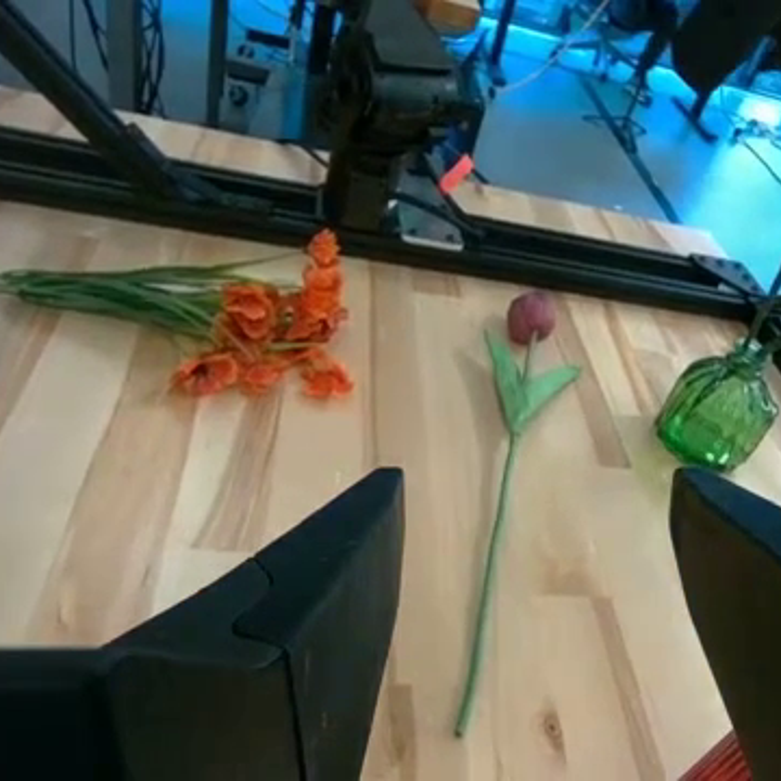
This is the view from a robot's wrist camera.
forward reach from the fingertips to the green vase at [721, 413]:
0.32m
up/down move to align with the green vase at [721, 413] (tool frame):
down: 0.12m
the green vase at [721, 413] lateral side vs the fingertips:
right
